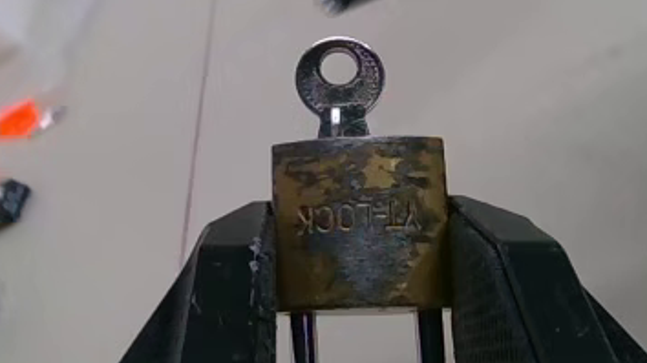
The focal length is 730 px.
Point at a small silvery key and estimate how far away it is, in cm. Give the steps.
Pixel: (335, 82)
Edges: (296, 86), (382, 86)
Size in the image = 382 − 296 = 86 px
Actual size ≈ 1.2 cm
Depth = focal length × actual size / size in the image = 730 × 1.2 / 86 = 10.2 cm
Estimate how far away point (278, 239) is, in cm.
9.8
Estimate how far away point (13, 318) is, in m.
0.364
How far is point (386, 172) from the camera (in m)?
0.096
